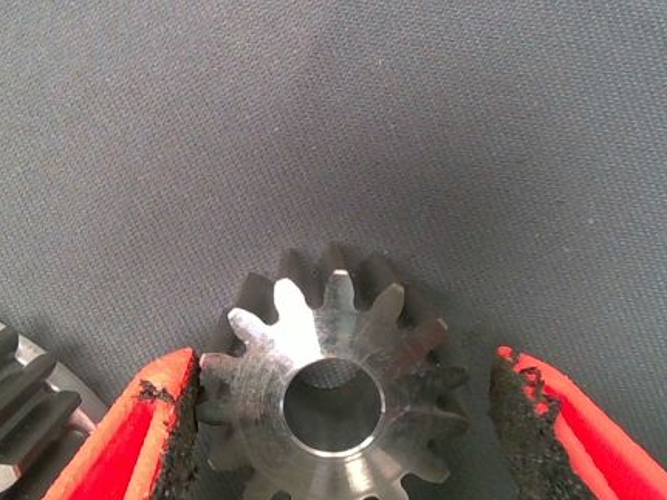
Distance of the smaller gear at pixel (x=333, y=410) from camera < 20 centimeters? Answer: yes
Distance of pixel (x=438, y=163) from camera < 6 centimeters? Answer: no
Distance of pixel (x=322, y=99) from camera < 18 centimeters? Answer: yes
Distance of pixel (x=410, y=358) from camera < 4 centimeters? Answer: no
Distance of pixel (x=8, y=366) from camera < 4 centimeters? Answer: no
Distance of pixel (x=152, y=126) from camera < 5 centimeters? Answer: no
